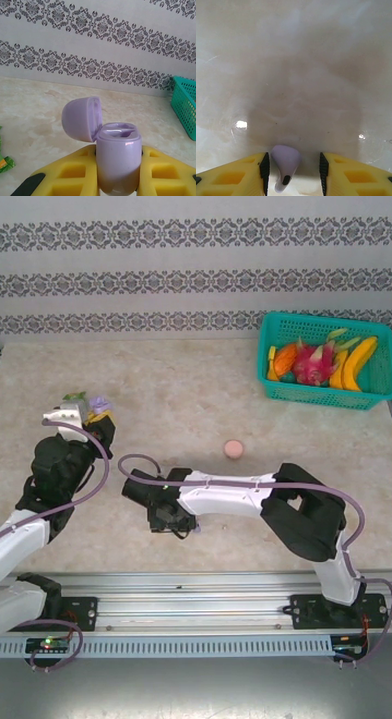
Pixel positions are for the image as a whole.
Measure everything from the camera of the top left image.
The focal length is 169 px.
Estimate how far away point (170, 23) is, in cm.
52.1
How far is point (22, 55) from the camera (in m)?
0.46
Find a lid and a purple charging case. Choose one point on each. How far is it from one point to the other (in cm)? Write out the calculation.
Lid: pixel (82, 118), depth ~ 8.2 cm
Purple charging case: pixel (118, 162), depth ~ 7.1 cm
Gap across the image ~ 2.5 cm
Depth gap = 8.2 - 7.1 = 1.1 cm
Total distance = sqrt(gap across the image**2 + depth gap**2) = sqrt(2.5**2 + 1.1**2) = 2.7 cm
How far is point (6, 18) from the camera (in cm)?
40.3
